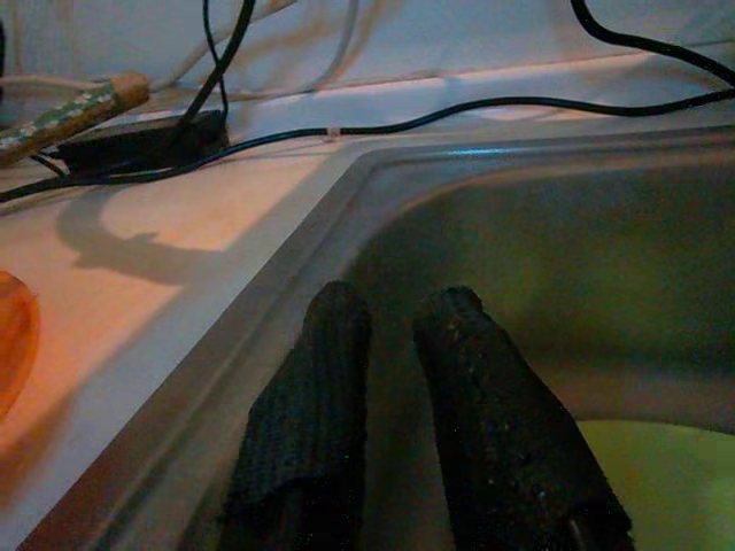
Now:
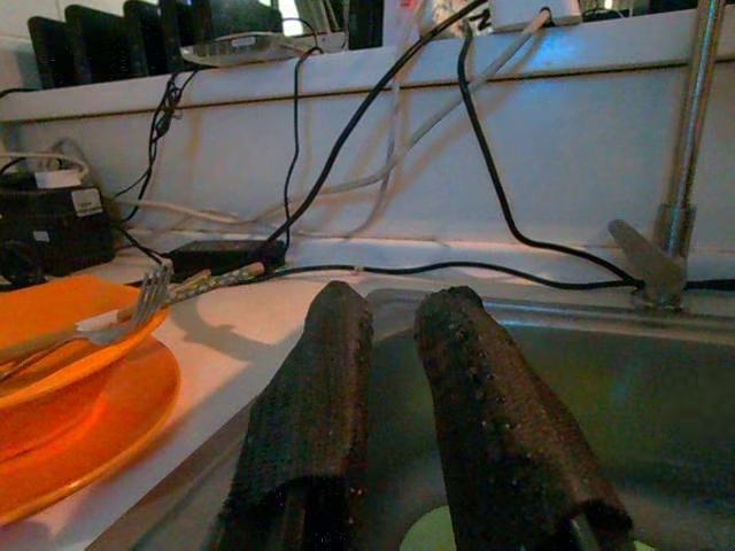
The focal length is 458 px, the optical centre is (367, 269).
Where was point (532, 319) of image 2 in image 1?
[613, 162]
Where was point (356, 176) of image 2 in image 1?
out of view
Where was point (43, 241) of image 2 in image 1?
out of view
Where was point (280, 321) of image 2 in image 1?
[229, 217]
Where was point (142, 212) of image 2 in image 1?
[13, 100]
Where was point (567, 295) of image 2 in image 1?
[648, 124]
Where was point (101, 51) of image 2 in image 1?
out of view
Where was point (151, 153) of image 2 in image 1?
out of view
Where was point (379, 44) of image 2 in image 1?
out of view
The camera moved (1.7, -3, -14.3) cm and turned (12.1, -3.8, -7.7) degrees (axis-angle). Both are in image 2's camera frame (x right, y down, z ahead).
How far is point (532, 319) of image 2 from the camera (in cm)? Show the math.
Match in image 1: (613, 162)
Lens distortion: small
Without the rotation = (613, 162) rotated by (-12.1, 3.8, 7.7) degrees = (654, 294)
Parallax in x = 654 - 532 = 122 px
Pixels from centre = 654 - 367 = 287 px
Depth = (focal length * move right - pixels from centre * move ahead) / parallax = (458 * 1.7 - 287 * (-14.3)) / 122 = (778.6 - (-4104.1)) / 122 = 4882.7 / 122 = 40.0 cm
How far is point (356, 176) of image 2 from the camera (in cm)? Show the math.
Match in image 1: out of view, so can't triangulate
Depth: about 50.1 cm
